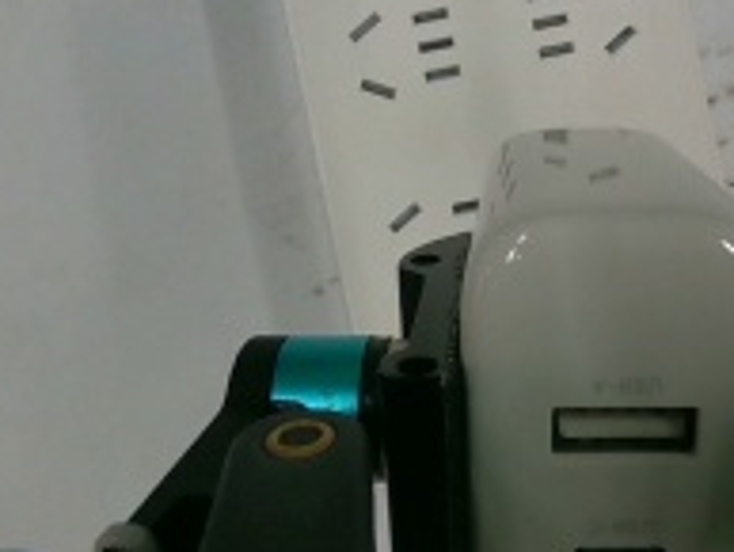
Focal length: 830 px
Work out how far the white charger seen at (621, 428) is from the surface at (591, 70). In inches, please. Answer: I'd say 4.5 in.
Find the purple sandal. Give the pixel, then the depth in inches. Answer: I can't see the purple sandal here.
